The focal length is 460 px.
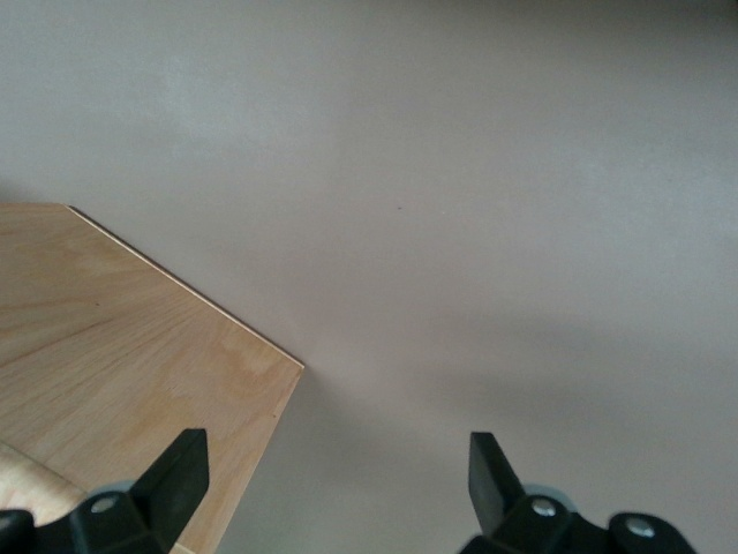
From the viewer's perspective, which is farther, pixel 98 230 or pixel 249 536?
pixel 249 536

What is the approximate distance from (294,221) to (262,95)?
0.143m

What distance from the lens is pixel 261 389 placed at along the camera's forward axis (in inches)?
20.56

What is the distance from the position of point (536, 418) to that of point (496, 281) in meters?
0.188

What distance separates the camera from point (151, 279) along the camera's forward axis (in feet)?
1.921

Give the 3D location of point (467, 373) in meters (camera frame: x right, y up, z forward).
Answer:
(0.114, -0.125, 0.572)

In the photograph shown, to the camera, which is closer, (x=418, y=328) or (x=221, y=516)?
(x=221, y=516)

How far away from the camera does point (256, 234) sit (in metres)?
0.556

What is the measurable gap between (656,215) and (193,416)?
1.704 feet

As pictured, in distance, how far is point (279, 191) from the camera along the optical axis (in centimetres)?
53.8

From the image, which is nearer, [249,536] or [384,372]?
[384,372]

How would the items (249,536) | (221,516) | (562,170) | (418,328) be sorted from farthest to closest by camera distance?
1. (249,536)
2. (418,328)
3. (562,170)
4. (221,516)

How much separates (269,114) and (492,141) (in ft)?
0.821

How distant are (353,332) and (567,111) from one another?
350mm

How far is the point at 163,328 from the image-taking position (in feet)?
1.566

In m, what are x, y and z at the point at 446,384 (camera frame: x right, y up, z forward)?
(0.090, -0.141, 0.580)

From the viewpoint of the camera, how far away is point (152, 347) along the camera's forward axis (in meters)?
0.435

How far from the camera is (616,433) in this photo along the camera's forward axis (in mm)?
573

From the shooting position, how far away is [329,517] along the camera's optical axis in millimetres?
662

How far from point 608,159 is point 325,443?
19.49 inches

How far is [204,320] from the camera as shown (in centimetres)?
54.3

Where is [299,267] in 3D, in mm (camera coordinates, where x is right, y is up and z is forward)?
(-95, 8, 564)

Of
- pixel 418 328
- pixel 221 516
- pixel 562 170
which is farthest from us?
pixel 418 328
